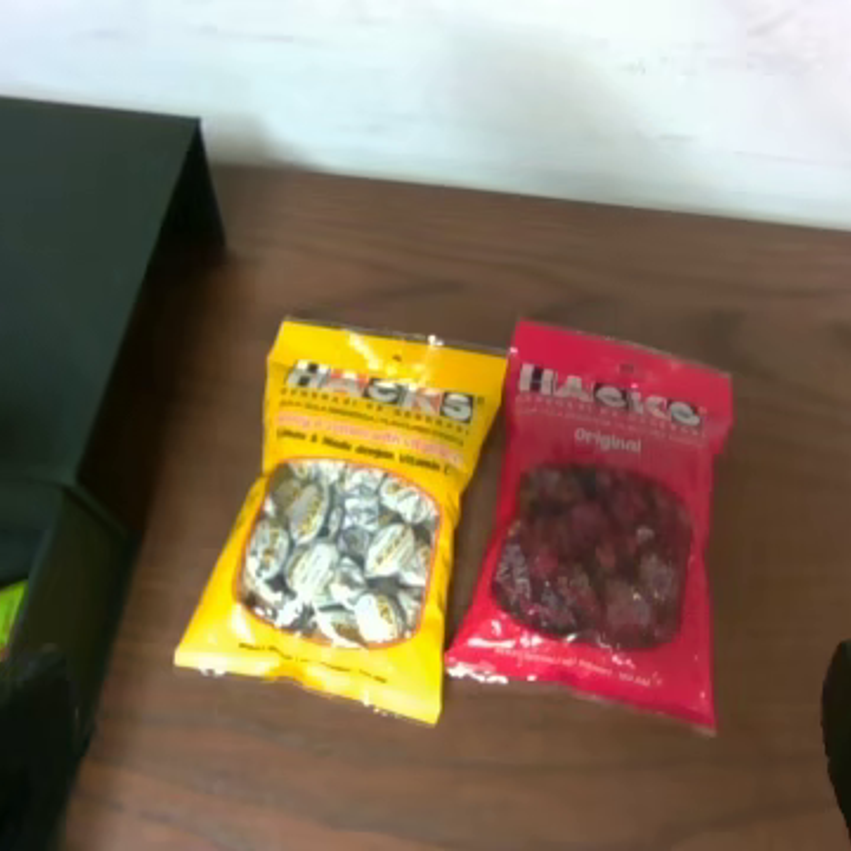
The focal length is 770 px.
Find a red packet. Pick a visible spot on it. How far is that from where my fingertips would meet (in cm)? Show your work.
Where the fingertips would meet: pixel (435, 703), depth ≈ 9.5 cm
Red packet: pixel (589, 606), depth ≈ 32.2 cm
Ahead = object depth − fingertip depth = 32.2 − 9.5 = 22.7 cm
Right of the fingertips ≈ 6.4 cm
Down from the fingertips ≈ 4.3 cm
Straight-line distance = √(ahead² + right² + down²) = √(22.7² + 6.4² + 4.3²) = 24.0 cm
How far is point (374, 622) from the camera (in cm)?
31.8
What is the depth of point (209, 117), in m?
0.45
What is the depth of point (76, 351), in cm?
30.0
